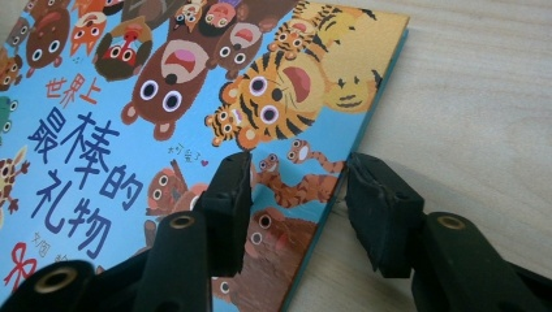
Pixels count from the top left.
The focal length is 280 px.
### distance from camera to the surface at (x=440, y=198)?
0.102 metres.

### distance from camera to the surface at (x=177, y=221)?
0.068 metres.

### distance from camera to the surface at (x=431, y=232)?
0.063 metres.

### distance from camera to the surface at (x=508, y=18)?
0.108 metres.

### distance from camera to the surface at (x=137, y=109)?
0.152 metres.

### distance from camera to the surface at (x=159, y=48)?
0.156 metres.

